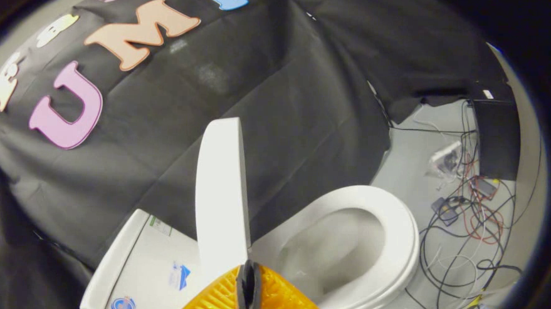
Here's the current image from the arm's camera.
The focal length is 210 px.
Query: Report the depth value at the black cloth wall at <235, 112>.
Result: Approximately 684 mm.
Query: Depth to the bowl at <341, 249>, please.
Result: Roughly 446 mm.
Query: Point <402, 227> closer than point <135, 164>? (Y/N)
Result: Y.
